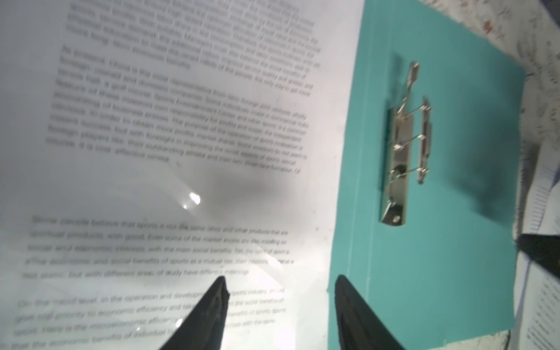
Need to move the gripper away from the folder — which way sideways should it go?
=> Left.
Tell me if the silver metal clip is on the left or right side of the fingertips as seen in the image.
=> Right.
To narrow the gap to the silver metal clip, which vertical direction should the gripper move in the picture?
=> Up.
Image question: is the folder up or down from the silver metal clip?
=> Down.
